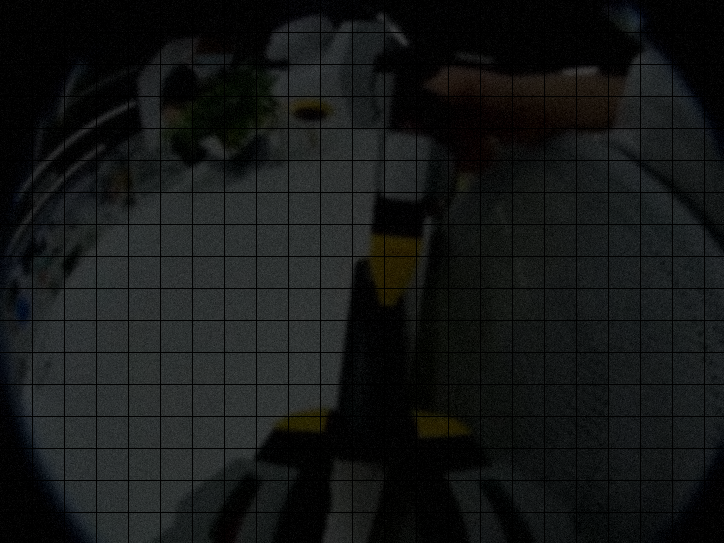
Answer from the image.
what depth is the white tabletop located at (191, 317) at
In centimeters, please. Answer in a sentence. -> The depth is 17.8 cm.
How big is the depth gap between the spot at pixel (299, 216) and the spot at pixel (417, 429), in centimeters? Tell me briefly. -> Estimated 21.0 cm.
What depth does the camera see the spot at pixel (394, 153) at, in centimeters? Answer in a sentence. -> The camera is 9.5 cm from the spot at pixel (394, 153).
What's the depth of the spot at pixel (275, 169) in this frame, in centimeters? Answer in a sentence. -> It's roughly 47.3 cm from the lens.
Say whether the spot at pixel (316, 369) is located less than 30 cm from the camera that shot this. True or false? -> true
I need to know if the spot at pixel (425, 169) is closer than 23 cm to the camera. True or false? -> true
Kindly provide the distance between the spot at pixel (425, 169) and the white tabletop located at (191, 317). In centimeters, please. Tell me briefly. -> Approximately 22.7 cm.
